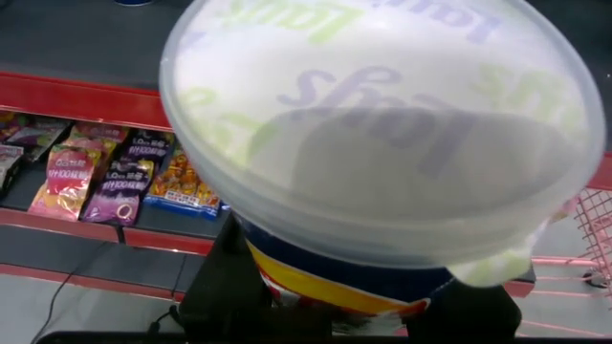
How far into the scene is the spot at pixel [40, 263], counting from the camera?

984 millimetres

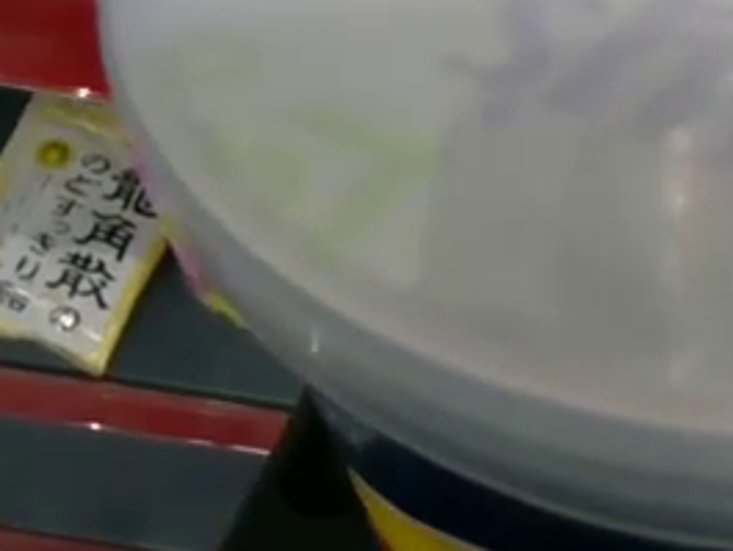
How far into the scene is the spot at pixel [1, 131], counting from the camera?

751 millimetres

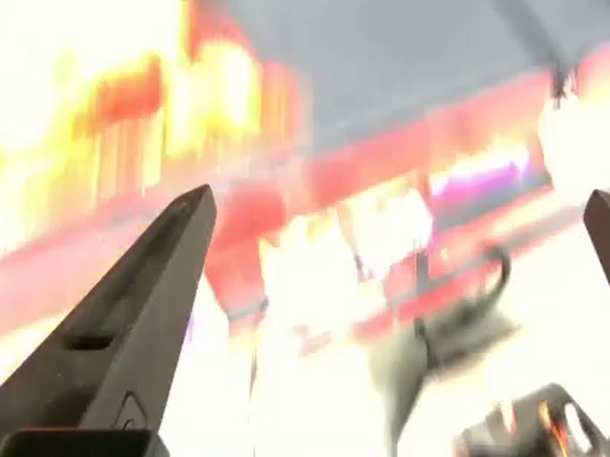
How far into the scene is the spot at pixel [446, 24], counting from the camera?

274 millimetres

